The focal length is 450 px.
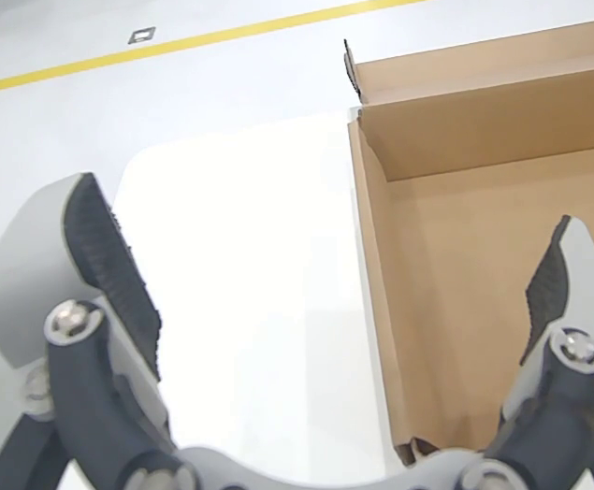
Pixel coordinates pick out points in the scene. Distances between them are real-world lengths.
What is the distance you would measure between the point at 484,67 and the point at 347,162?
0.760 ft

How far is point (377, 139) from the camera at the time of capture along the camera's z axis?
32.7 cm

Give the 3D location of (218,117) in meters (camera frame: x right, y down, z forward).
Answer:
(-0.285, -0.462, 1.607)

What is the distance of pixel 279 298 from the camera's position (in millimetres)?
320

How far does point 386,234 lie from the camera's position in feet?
0.907

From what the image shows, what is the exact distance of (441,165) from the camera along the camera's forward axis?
1.112 feet

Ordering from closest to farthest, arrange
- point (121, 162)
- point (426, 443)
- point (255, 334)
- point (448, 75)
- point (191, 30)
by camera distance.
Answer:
1. point (426, 443)
2. point (255, 334)
3. point (448, 75)
4. point (121, 162)
5. point (191, 30)

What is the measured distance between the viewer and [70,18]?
95.18 inches

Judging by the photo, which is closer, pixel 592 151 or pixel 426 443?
pixel 426 443

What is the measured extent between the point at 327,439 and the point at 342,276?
10.6 centimetres

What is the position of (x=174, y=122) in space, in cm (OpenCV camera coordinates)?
(-45.5, -45.2, 165.1)

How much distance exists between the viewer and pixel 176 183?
0.407 meters

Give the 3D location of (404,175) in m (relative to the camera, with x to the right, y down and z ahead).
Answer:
(0.085, -0.055, 0.345)

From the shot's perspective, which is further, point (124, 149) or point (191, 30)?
point (191, 30)

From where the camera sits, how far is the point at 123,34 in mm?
2151

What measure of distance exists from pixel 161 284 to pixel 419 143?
0.726ft

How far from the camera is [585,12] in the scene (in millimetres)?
1474

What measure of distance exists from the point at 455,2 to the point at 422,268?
1.808 meters

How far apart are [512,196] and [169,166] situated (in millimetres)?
297

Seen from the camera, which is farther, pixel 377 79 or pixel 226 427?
pixel 377 79

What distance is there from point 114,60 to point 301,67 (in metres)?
0.946

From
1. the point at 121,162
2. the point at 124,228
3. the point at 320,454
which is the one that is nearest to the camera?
the point at 320,454

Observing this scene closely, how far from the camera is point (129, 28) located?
7.133 ft
